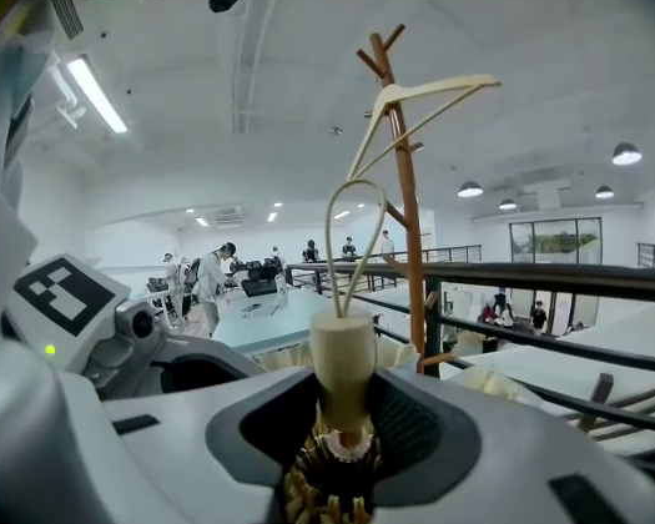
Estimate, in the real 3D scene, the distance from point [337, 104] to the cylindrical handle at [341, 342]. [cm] 327.5
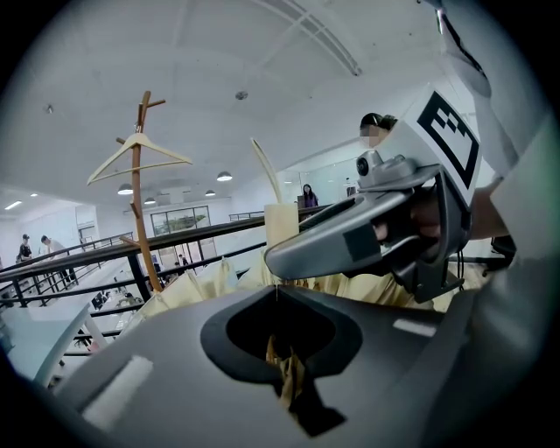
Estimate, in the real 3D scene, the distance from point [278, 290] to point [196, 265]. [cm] 87.8
